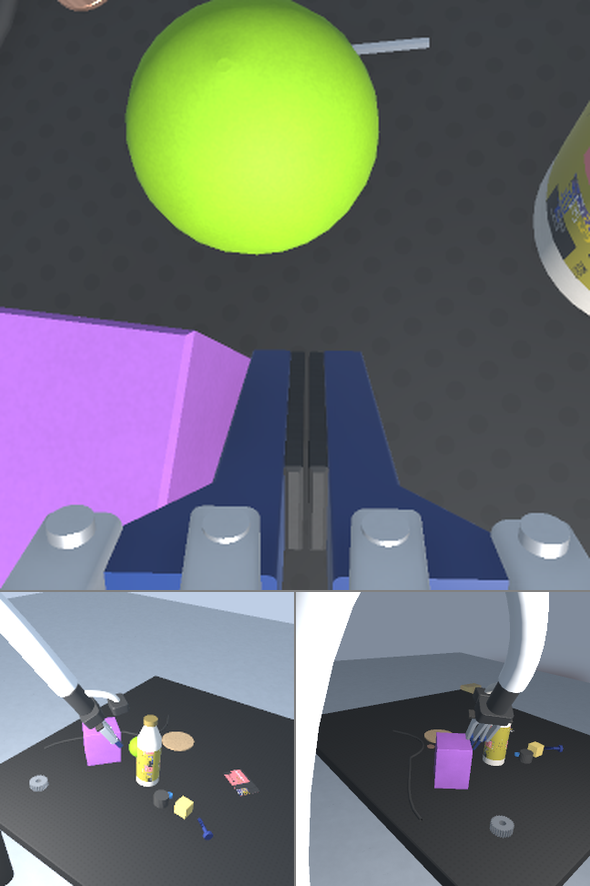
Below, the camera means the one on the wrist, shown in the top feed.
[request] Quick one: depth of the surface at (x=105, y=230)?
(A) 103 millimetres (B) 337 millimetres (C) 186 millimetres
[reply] C
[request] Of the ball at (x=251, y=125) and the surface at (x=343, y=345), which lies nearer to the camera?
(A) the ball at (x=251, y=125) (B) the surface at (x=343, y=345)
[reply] A
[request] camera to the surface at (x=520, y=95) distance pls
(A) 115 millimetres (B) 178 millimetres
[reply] B
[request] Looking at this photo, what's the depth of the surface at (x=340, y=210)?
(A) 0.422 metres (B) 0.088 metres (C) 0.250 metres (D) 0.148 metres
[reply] D
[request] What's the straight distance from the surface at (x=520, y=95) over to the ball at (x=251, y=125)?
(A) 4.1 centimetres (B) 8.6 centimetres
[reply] B
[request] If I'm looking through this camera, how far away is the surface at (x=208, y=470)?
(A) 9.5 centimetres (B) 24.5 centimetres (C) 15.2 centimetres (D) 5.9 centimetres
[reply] A
